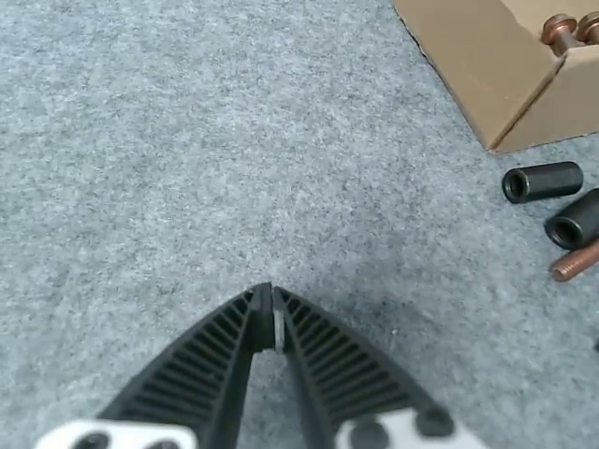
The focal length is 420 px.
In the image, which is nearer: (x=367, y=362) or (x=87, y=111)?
(x=367, y=362)

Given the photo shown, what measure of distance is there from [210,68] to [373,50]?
103mm

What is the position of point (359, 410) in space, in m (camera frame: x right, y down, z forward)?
(0.012, 0.036, 0.083)

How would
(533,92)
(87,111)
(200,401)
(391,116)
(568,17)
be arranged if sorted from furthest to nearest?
1. (568,17)
2. (391,116)
3. (87,111)
4. (533,92)
5. (200,401)

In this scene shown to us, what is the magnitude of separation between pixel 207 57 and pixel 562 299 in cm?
22.7

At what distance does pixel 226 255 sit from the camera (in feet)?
0.626

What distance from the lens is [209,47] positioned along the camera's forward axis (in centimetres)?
25.0

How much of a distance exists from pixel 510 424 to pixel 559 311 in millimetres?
59

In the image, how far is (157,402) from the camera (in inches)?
3.27

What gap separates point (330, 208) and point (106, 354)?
0.382 feet

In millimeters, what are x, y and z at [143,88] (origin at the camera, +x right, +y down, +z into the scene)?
(-84, -74, 229)

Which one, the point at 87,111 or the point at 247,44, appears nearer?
the point at 87,111

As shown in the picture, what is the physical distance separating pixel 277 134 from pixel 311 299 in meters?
0.093

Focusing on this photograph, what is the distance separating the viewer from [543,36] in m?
0.282

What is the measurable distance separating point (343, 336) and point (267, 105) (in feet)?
0.536

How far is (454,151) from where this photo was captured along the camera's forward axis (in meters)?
0.235

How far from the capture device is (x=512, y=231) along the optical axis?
8.46 inches

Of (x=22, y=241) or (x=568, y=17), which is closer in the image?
(x=22, y=241)

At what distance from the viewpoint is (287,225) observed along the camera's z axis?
0.660 feet

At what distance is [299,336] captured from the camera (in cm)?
10.9

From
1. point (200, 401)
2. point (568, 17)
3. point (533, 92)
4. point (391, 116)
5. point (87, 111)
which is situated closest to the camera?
point (200, 401)

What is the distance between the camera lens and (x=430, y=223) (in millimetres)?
211

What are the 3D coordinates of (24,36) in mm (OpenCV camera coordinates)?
(-154, -106, 238)
